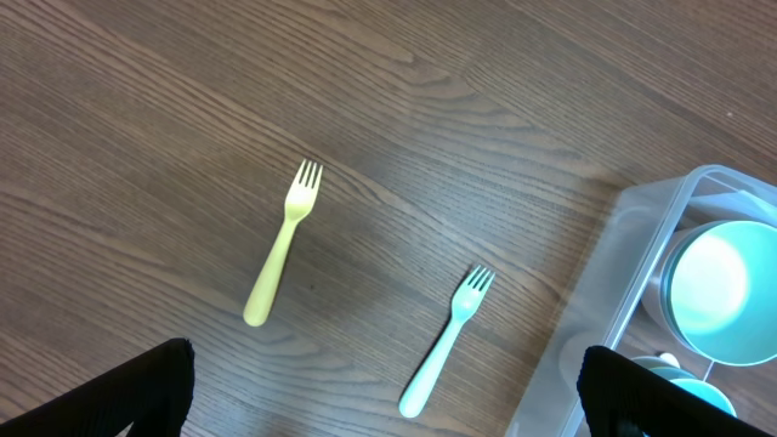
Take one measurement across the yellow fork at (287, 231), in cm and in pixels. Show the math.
True span: about 16.1 cm
Edge pixels: (252, 326), (314, 162)
Apparent span = sqrt((314 - 252)^2 + (326 - 162)^2) = 175 px
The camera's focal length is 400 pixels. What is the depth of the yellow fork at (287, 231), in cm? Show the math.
Distance from the camera = focal length * true span / apparent span = 400 * 16.1 / 175 = 36.8 cm
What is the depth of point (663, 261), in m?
0.334
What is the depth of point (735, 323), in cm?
35.9
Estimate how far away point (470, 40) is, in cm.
37.3
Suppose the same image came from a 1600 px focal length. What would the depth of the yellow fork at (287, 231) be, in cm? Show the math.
Distance from the camera = focal length * true span / apparent span = 1600 * 16.1 / 175 = 147.2 cm
